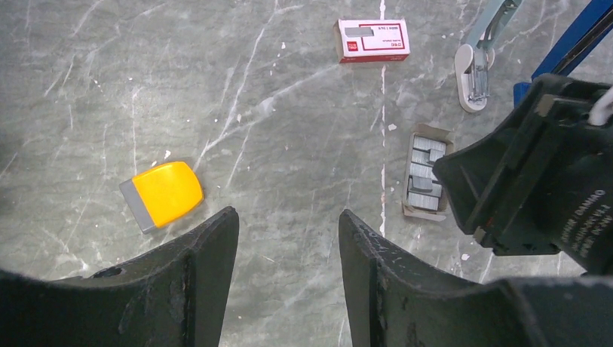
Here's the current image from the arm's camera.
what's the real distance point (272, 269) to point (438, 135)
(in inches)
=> Roughly 8.0in in a straight line.
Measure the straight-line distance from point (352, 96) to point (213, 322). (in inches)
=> Straight line: 9.9in.
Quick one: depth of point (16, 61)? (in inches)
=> Depth: 10.0in.
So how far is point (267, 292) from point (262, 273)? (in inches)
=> They're about 0.6in apart.
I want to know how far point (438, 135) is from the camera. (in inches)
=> Around 12.7in.
